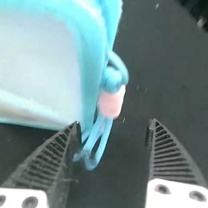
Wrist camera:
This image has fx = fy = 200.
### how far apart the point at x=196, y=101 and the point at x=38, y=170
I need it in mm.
311 mm

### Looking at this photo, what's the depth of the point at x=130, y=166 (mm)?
272 mm

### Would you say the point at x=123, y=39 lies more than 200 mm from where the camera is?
Yes

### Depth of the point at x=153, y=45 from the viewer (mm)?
352 mm

